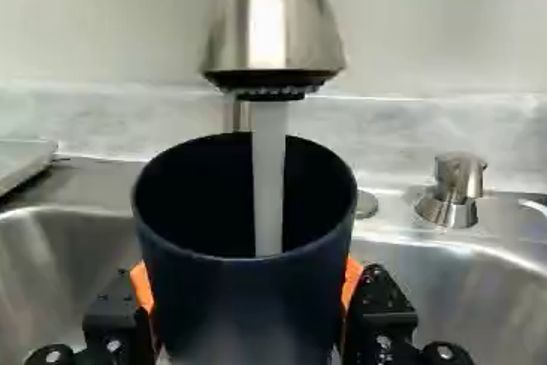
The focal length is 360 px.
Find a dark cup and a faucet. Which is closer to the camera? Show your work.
Dark cup: pixel (196, 219), depth ≈ 15.0 cm
Faucet: pixel (449, 205), depth ≈ 32.6 cm
Comparison: 15.0 < 32.6
Closer: dark cup
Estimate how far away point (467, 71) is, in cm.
38.2
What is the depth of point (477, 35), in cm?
36.6
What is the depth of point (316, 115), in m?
0.41
